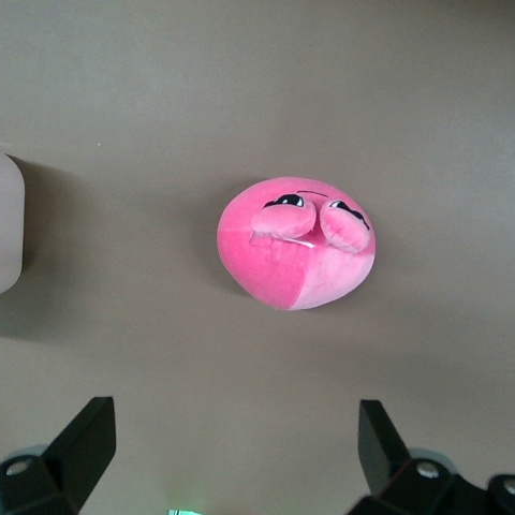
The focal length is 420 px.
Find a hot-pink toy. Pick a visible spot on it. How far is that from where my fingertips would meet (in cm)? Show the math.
Where the fingertips would meet: pixel (241, 410), depth ≈ 16.4 cm
Hot-pink toy: pixel (295, 240), depth ≈ 41.8 cm
Forward = object depth − fingertip depth = 41.8 − 16.4 = 25.4 cm
Right of the fingertips ≈ 3.8 cm
Down from the fingertips ≈ -7.8 cm
Distance = √(forward² + right² + down²) = √(25.4² + 3.8² + (-7.8)²) = 26.8 cm
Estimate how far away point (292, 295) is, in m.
0.451
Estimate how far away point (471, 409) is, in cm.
61.2
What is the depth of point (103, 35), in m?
0.519
